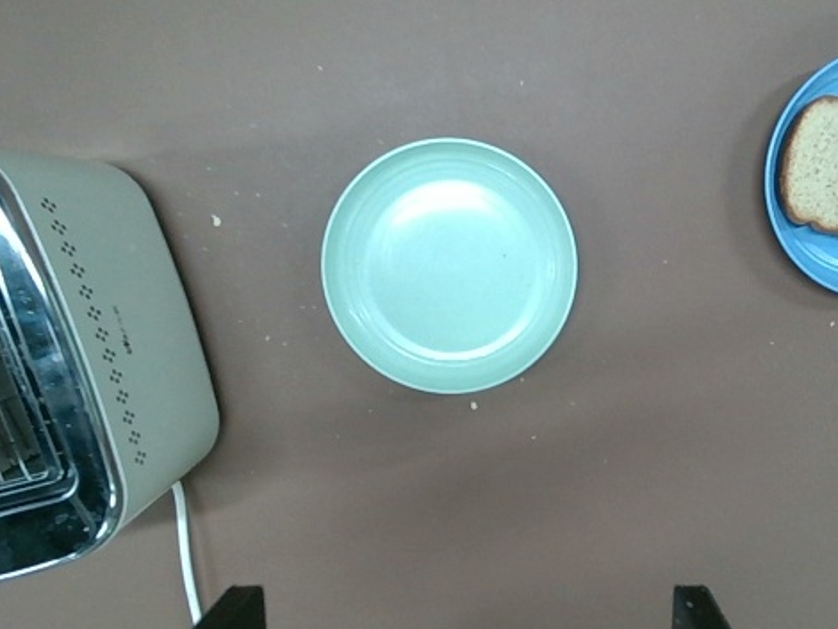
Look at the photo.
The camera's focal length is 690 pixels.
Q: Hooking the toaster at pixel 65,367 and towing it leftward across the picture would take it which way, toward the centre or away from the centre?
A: Away from the centre.
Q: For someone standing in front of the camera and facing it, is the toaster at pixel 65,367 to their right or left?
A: Right.
